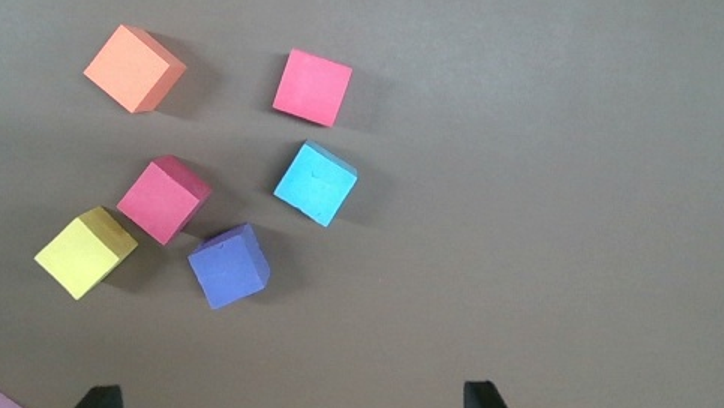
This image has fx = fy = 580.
I'm curious how wide the light blue block seen at <318, 180> is.
2.4 inches
Camera-to-orange block seen at <135, 68> range?
21.2 inches
Planning a pinch grasp: is the pink block seen at <168, 192> narrower than the 4 inches finger gap?
yep
Checking: how far is the light blue block seen at <318, 180> from the yellow block seen at <92, 245>?
9.2 inches
